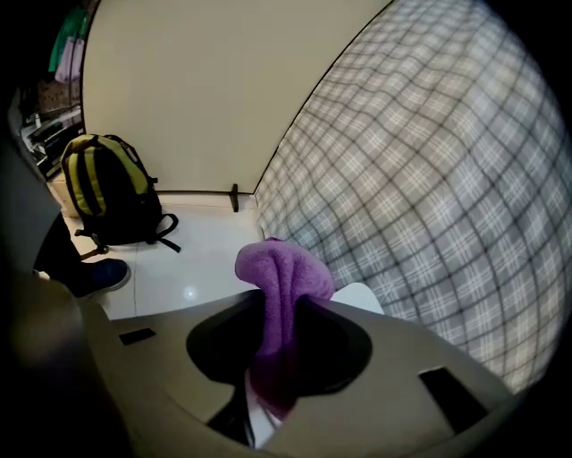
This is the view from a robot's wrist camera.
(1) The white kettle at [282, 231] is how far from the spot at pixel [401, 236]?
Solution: No white kettle in view, so I can't say.
(2) The spot at pixel [387, 125] is how far from the camera?
Solution: 230 millimetres.
(3) Depth-wise, which is further back, the spot at pixel [334, 215] or the purple cloth at [286, 267]?
Solution: The spot at pixel [334, 215].
